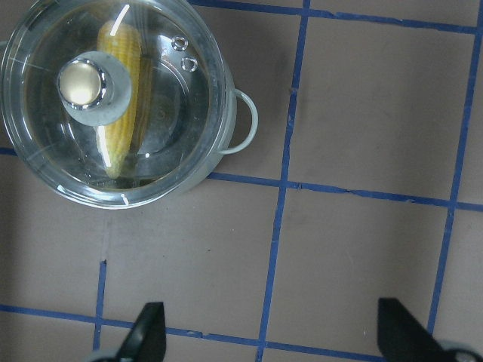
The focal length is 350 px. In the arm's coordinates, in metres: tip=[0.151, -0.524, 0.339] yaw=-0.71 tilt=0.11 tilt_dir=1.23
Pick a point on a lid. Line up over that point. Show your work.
Lid: at (115, 83)
Going straight down, the gripper lands at: (262, 218)
Gap right in the image ≈ -0.134 m
Gap up in the image ≈ 0.150 m
Image right, in the arm's axes = (cos(yaw), sin(yaw)) = (cos(-0.71), sin(-0.71)) = (0.758, -0.652)
Image up, in the arm's axes = (-sin(yaw), cos(yaw)) = (0.652, 0.758)
Move = gap right × image right + gap up × image up = -0.134 × (0.758, -0.652) + 0.150 × (0.652, 0.758) = (-0.004, 0.201) m
New position = tip + move = (0.151, -0.524) + (-0.004, 0.201) = (0.147, -0.323) m
Distance to move = √((-0.004)² + 0.201²) = 0.201 m
Lined up before moving (within 0.02 m)? 0.201 ≥ 0.02, so no
